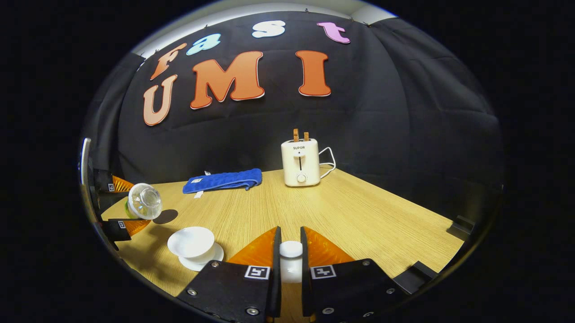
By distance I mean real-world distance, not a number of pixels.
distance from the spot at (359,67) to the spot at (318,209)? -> The actual distance between the spot at (359,67) and the spot at (318,209) is close to 32.2 inches.
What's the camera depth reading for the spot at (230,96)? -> Looking through the camera, the spot at (230,96) is about 21.9 inches away.
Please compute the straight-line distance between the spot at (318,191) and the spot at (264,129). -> The vector from the spot at (318,191) to the spot at (264,129) has a length of 15.7 inches.
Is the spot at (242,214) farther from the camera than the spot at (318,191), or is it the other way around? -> Of the spot at (242,214) and the spot at (318,191), the one sitting further away is the spot at (318,191).
